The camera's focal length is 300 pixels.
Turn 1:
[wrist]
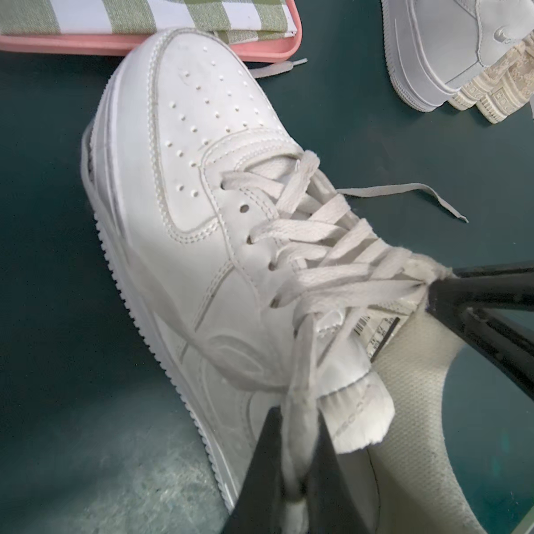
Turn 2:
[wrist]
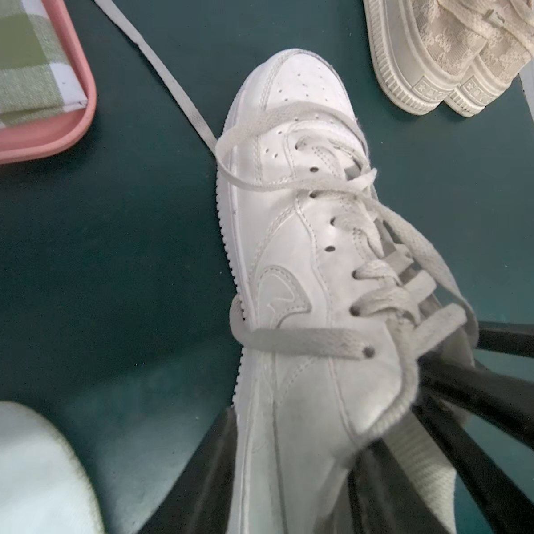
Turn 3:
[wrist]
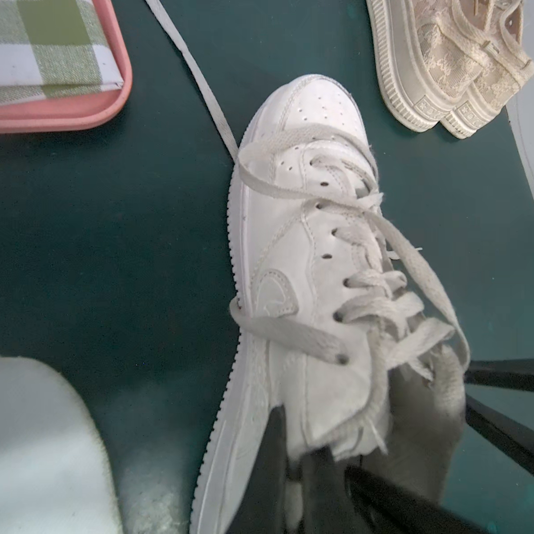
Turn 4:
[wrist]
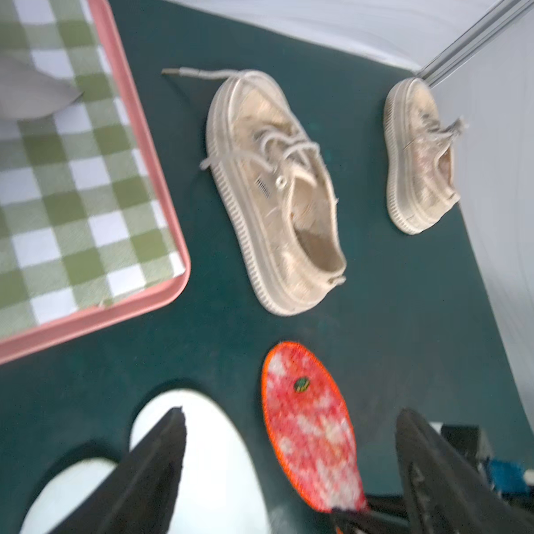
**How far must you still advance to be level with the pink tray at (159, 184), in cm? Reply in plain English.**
21 centimetres or so.

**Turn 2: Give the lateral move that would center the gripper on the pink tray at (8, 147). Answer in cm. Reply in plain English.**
It's 12 centimetres left.

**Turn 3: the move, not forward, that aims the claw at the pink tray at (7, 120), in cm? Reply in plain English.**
12 centimetres left and 8 centimetres up, roughly.

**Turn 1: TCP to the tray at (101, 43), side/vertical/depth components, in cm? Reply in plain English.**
10 centimetres left, 11 centimetres up and 13 centimetres forward to get there.

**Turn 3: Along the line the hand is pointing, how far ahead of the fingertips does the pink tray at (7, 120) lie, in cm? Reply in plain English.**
Roughly 7 centimetres.

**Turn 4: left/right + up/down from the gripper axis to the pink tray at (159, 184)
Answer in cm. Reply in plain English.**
12 centimetres left and 2 centimetres up in the gripper frame.

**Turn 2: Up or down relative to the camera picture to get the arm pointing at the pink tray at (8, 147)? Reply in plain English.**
The gripper should go up.

